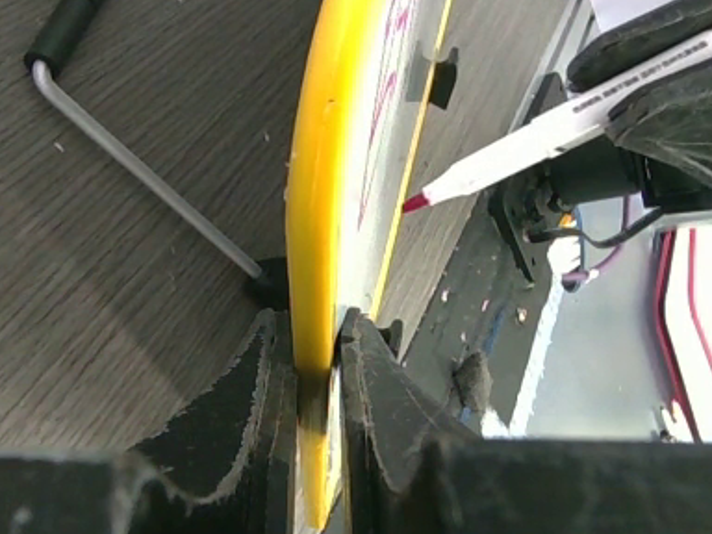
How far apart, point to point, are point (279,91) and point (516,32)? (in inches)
Point (279,91) and point (516,32) sit about 12.7 in from each other.

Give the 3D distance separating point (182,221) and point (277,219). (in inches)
The real-world distance between point (182,221) and point (277,219) is approximately 2.0 in.

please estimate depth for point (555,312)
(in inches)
Along the camera's viewing axis, point (555,312) is 21.0 in out.

